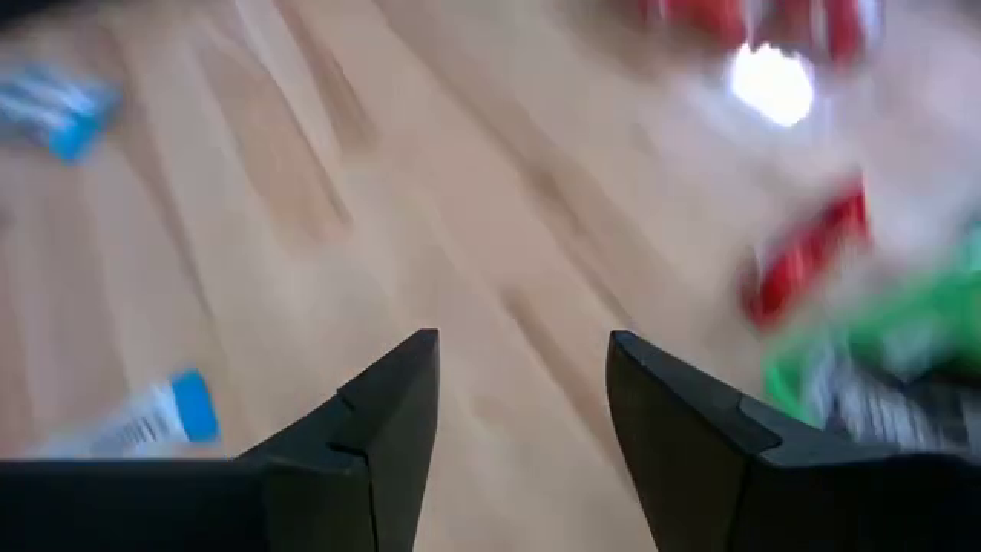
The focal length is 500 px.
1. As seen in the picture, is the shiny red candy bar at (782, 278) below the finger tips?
no
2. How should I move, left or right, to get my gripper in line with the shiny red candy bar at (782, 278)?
right
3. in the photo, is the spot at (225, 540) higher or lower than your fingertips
lower
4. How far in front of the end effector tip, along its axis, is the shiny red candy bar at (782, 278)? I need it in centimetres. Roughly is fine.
11
